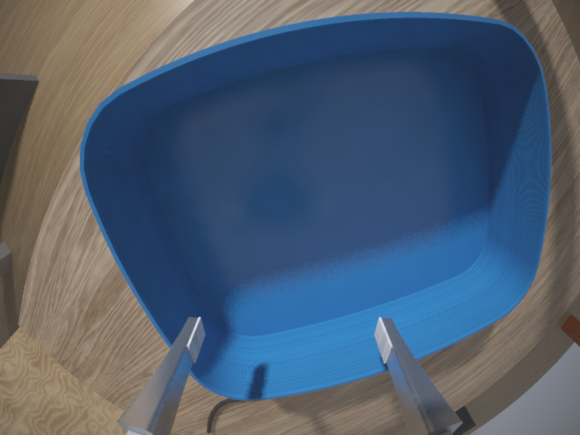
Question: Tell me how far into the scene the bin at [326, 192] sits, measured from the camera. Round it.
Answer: 17cm.

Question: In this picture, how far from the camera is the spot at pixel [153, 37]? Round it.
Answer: 69cm.

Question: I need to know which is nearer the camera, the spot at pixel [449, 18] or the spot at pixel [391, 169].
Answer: The spot at pixel [449, 18].

